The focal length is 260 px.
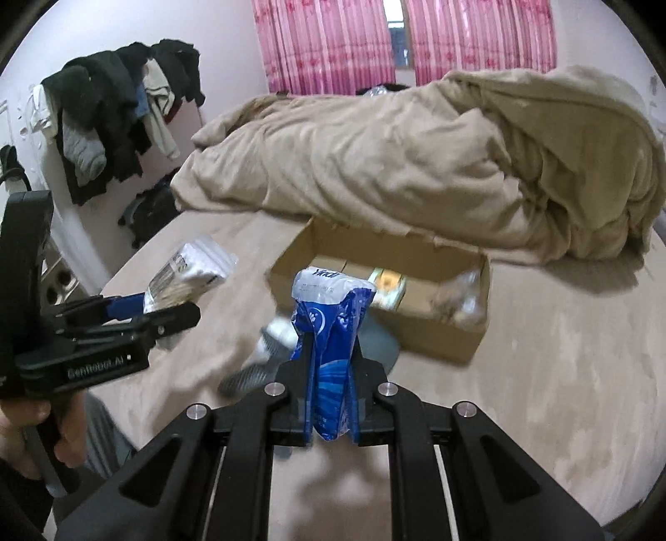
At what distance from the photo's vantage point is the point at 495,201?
0.312 metres

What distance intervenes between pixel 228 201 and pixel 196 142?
0.758 ft

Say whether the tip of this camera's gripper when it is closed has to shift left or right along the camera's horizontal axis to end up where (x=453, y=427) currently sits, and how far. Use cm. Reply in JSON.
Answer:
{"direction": "right", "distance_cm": 3.7}

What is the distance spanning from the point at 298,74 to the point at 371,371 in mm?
2958

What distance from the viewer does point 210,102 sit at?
1.675 meters

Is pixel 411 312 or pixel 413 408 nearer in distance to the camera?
pixel 413 408

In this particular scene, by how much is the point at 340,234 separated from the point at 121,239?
5.583ft

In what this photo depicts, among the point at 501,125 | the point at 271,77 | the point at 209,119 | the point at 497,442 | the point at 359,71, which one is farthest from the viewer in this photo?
the point at 271,77

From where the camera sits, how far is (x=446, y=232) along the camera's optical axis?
375 mm

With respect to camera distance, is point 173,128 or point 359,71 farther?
point 359,71

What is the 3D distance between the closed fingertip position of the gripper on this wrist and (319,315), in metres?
0.025

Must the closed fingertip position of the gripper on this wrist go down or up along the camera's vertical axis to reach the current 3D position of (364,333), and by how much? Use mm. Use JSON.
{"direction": "down", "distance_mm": 23}

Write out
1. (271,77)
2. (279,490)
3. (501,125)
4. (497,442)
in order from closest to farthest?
(497,442) < (279,490) < (501,125) < (271,77)

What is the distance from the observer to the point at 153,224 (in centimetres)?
118.4

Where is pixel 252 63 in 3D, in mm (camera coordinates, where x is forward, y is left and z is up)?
(1959, 819, 2234)

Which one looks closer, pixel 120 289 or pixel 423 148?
pixel 423 148

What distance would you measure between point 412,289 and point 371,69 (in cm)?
254.9

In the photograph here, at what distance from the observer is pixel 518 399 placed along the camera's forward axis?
198 millimetres

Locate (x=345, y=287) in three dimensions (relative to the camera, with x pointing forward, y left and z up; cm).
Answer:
(11.7, -0.7, -0.7)

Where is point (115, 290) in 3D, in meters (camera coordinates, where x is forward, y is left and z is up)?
(0.427, 0.479, -0.040)

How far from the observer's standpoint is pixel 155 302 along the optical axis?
0.155 metres

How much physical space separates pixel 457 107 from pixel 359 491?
0.645 m

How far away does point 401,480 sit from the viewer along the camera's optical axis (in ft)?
0.144

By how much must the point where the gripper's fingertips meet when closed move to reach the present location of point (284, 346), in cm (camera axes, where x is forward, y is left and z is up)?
(11.5, 4.5, -3.6)

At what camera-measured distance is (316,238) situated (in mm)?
383

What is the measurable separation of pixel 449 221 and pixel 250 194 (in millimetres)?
410

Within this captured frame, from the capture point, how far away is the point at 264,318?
13.05 inches
